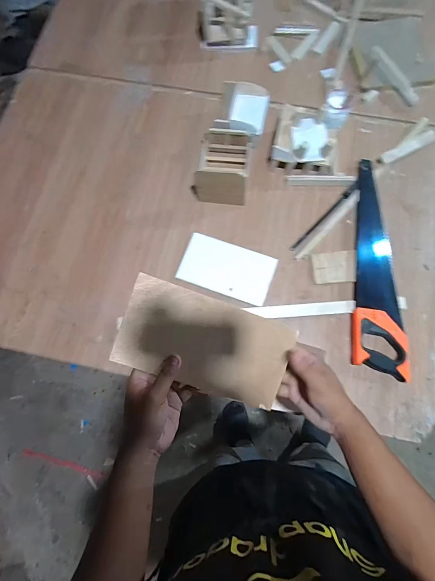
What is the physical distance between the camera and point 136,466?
0.374 metres

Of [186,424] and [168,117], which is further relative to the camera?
[186,424]

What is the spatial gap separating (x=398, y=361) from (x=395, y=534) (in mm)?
376

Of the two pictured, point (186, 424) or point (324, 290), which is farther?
point (186, 424)

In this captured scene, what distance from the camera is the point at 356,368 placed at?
675 millimetres

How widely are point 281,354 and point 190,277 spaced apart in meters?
0.353

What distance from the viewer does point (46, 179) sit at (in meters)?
0.832

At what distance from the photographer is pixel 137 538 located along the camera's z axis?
362 mm

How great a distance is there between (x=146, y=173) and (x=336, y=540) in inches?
32.39

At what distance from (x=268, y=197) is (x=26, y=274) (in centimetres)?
62.4

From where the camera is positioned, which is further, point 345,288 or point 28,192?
point 28,192

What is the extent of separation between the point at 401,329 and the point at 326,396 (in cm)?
37.9

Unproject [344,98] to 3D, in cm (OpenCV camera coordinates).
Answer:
(30.7, -46.6, 76.1)

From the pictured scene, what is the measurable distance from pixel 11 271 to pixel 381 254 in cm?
88.1

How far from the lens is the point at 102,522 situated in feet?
1.167

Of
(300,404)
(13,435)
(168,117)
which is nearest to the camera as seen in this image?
(300,404)

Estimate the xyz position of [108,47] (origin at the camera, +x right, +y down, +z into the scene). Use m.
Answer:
(-0.329, -0.732, 0.947)

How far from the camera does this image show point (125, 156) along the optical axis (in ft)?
2.790

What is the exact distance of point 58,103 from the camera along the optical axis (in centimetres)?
92.6

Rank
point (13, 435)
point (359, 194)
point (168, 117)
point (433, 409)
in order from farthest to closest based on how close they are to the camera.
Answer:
point (13, 435)
point (168, 117)
point (359, 194)
point (433, 409)

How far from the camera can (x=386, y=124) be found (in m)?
0.847

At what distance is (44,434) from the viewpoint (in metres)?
1.290

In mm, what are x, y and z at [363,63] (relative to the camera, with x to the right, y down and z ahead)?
(398, -618, 856)
